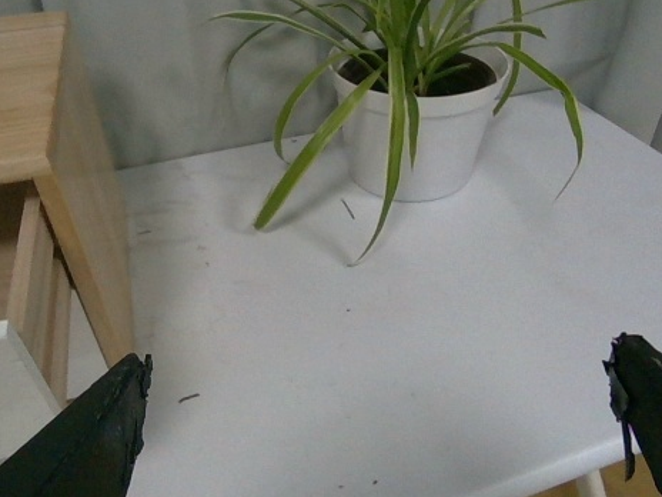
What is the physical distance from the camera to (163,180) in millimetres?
629

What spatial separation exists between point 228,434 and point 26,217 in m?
0.206

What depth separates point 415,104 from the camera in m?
0.484

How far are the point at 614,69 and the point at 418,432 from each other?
0.566m

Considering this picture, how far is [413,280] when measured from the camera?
517mm

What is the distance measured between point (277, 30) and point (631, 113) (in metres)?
0.466

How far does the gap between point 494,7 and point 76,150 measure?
45.6 cm

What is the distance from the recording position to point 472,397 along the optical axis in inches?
16.76

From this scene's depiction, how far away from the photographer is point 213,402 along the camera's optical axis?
42.2cm

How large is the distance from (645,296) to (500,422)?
19.7cm

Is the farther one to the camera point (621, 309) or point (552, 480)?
point (621, 309)

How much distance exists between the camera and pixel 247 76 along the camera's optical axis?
602 mm

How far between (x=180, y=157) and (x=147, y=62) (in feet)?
0.423

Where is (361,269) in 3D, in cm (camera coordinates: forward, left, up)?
(52.8, -2.8, -1.9)

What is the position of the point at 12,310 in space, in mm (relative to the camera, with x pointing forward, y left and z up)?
(225, 129, -25)

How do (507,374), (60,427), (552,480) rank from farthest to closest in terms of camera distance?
(507,374) → (552,480) → (60,427)

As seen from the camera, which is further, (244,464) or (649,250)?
(649,250)

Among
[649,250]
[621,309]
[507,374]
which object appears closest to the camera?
[507,374]

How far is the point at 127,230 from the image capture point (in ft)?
1.839

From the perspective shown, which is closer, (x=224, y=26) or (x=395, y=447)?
(x=395, y=447)

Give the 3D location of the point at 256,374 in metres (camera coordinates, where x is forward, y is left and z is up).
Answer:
(0.440, 0.058, -0.097)

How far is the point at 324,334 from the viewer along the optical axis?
0.471 m

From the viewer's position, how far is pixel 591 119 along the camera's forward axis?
73.5cm
